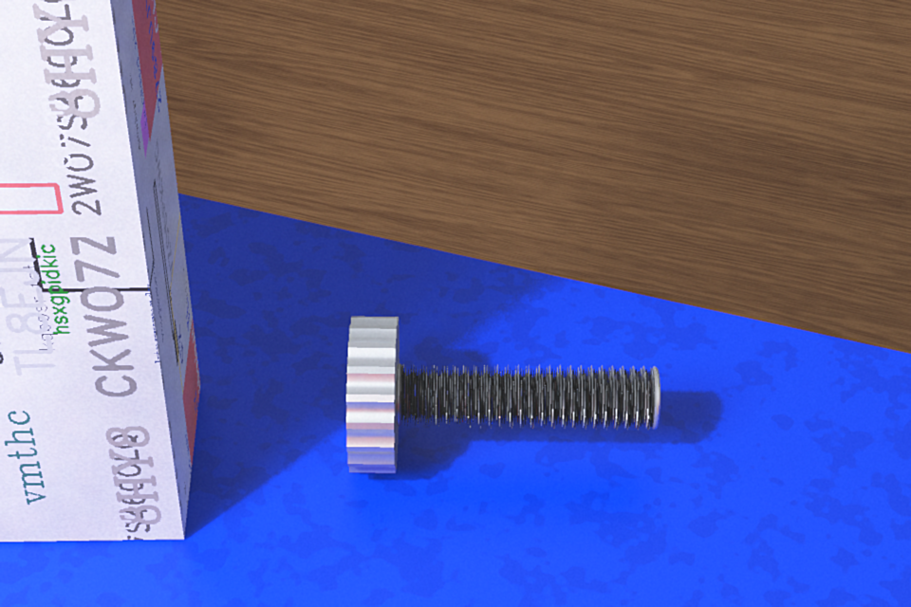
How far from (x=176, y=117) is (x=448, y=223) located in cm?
33.4

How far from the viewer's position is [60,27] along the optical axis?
344 mm

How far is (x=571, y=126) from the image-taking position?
1941mm

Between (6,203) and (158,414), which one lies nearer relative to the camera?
(6,203)

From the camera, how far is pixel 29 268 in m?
0.384

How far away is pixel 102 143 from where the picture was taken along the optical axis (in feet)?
1.189

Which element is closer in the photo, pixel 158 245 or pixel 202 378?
pixel 158 245

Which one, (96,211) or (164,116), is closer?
(96,211)

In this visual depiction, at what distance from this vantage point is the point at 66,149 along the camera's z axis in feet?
1.192

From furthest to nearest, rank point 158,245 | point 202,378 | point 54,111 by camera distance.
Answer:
point 202,378
point 158,245
point 54,111

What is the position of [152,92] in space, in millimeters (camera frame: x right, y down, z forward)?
(-65, -45, 396)

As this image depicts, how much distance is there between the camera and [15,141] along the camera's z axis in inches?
14.24

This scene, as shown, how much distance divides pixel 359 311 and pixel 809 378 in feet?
0.400

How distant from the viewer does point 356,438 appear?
438 mm

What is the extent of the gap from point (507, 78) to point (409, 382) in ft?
5.174

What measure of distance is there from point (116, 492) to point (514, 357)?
4.57 inches

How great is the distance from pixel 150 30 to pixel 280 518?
12.5cm

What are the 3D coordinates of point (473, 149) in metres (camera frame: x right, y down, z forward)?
(0.018, -0.159, 1.910)

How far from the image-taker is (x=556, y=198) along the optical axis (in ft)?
6.075

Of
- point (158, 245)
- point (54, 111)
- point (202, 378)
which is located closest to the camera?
point (54, 111)

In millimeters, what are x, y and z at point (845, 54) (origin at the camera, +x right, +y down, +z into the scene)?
(430, -275, 2043)

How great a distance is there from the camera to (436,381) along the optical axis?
1.468ft

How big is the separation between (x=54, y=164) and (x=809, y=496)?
203mm
